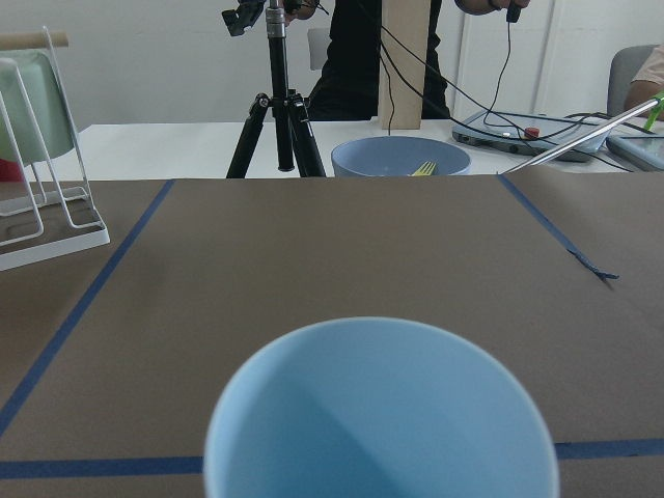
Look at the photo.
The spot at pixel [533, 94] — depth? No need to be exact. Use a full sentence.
The estimated depth of the spot at pixel [533, 94] from the camera is 242 cm.

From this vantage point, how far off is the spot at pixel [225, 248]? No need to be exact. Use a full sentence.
As far as I can tell, the spot at pixel [225, 248] is 43 cm from the camera.

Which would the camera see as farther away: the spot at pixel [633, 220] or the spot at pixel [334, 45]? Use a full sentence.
Of the spot at pixel [633, 220] and the spot at pixel [334, 45], the camera is farther from the spot at pixel [334, 45].

